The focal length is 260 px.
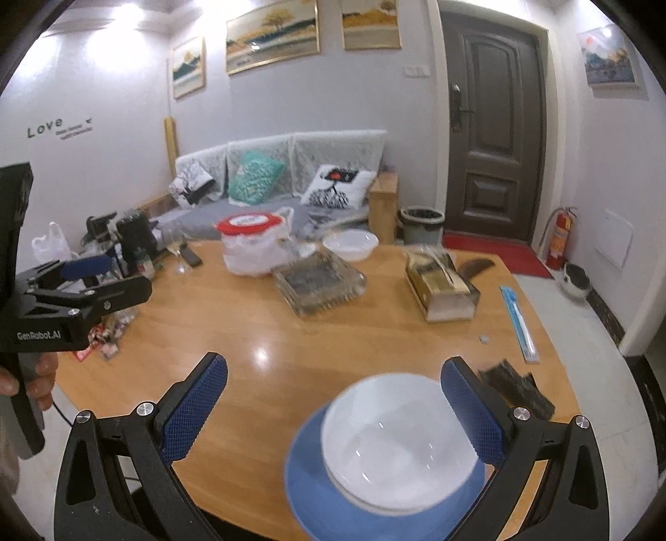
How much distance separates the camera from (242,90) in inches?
59.85

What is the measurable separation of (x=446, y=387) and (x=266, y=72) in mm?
2184

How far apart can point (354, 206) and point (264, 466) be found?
1.385 metres

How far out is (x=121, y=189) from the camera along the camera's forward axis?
1.439 metres

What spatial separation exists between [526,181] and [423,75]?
3.917ft

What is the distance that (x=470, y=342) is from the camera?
0.380 meters

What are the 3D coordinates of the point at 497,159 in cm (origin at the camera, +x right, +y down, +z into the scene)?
(131.8, -98.8, 155.0)

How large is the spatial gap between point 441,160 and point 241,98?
1616 mm

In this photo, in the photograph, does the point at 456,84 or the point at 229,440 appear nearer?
the point at 229,440

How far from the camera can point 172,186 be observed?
69.73 inches

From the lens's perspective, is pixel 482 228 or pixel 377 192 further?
pixel 482 228

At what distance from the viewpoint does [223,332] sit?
433 mm

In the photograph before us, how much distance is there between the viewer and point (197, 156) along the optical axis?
1.785m

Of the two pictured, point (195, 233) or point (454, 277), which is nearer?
point (454, 277)

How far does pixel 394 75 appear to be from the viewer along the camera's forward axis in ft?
4.191

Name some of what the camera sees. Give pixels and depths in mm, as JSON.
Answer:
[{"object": "dark wrapper", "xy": [516, 387], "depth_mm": 253}, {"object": "round wooden table", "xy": [375, 333], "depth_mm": 419}, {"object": "blue-white packet", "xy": [518, 321], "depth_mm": 399}]

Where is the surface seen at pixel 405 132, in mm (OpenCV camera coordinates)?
(504, -1031, 1490)

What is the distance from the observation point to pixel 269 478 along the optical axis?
0.218m
